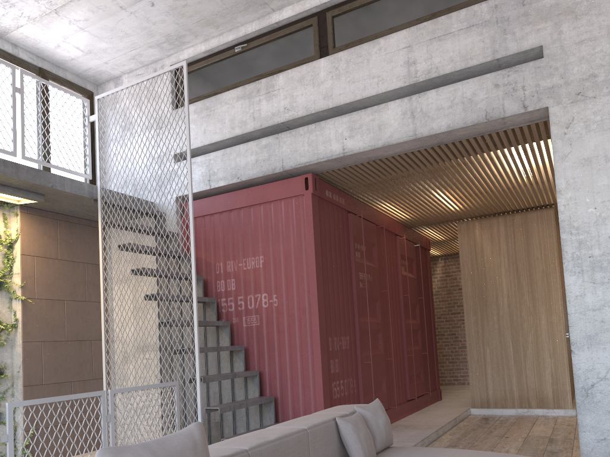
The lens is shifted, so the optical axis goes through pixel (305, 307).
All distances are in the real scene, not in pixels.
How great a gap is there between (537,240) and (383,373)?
132 inches

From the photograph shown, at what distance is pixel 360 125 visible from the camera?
5432 millimetres

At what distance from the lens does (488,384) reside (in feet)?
27.7

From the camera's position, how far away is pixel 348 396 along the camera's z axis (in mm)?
6274

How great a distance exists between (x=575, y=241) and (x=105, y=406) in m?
4.20

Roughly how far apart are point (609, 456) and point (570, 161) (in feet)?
8.16

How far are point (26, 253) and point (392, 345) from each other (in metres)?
4.76

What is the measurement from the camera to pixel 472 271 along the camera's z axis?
864 cm

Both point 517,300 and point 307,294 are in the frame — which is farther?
point 517,300

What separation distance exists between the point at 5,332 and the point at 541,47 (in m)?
6.24

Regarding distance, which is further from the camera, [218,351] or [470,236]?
[470,236]

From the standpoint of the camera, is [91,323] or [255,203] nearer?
[255,203]

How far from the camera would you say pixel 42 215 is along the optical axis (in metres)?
6.27

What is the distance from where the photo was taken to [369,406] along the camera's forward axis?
391 cm

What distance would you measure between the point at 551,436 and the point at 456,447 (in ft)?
4.24

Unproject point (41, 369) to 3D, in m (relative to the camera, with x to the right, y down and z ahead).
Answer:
(-3.07, 0.73, 6.10)

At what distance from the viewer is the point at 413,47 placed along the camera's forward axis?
17.0 ft

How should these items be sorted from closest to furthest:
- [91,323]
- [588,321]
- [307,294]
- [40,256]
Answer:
[588,321], [307,294], [40,256], [91,323]

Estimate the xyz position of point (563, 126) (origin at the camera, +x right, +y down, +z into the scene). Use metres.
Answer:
(2.23, -1.56, 4.51)

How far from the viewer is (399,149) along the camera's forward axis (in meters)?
5.41

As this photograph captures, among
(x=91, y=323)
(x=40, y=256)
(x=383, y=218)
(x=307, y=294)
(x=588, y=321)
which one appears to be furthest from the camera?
(x=383, y=218)

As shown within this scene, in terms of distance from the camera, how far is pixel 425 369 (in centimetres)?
923

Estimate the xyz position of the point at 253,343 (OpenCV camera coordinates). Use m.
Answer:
(-0.60, 0.43, 6.12)
